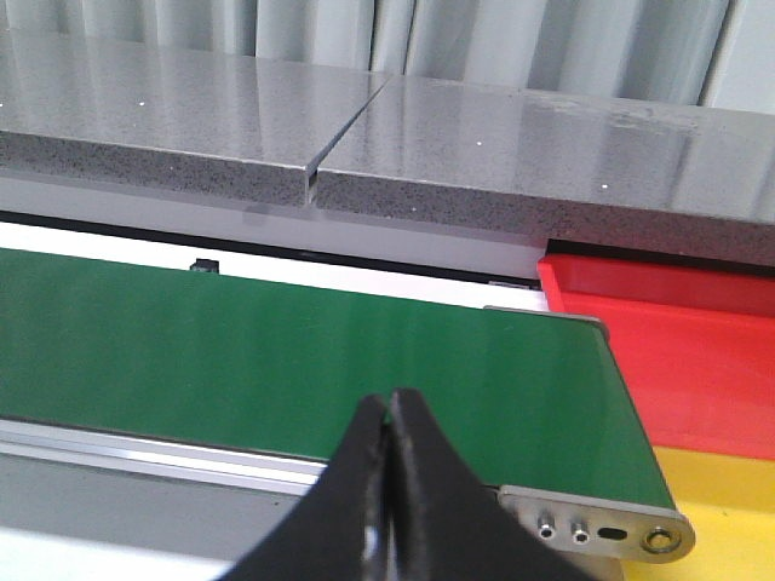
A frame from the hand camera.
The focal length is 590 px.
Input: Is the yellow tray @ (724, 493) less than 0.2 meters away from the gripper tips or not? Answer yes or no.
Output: No
